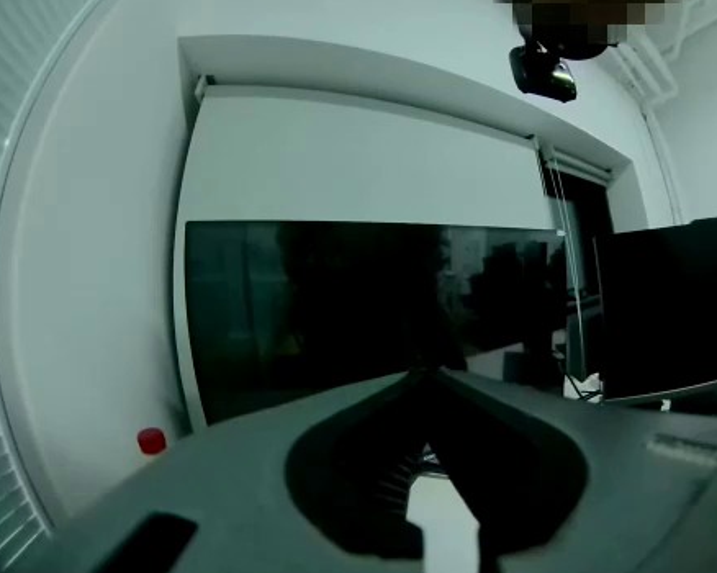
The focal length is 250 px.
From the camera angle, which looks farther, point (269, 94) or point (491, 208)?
point (491, 208)

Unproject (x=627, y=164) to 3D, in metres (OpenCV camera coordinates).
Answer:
(1.588, -0.709, 0.816)

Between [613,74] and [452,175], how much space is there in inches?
90.95

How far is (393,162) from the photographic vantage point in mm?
660

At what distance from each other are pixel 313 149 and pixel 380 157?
19.0 cm

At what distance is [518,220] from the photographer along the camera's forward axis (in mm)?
745

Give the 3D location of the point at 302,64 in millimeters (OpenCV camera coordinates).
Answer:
(-192, -604, 541)

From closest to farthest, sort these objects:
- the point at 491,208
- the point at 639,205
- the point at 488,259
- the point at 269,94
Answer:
the point at 488,259
the point at 269,94
the point at 491,208
the point at 639,205

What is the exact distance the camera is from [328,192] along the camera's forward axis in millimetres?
625

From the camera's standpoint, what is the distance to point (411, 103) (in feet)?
2.241

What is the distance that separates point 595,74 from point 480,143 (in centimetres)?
144.1

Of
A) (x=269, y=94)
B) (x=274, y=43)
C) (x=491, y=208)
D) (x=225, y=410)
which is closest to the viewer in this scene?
(x=225, y=410)

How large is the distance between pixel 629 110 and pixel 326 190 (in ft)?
8.078

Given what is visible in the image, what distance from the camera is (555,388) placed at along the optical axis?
0.368 m

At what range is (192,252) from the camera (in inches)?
10.62

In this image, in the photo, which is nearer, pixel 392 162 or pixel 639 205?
pixel 392 162

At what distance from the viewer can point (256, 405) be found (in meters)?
0.294

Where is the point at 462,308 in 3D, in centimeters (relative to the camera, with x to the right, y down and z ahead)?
(14.4, 3.4, 32.7)

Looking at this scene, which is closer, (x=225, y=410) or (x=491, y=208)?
(x=225, y=410)

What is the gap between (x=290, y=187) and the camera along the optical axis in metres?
0.608

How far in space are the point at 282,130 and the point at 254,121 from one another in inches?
3.28

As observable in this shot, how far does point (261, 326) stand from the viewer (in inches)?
11.38
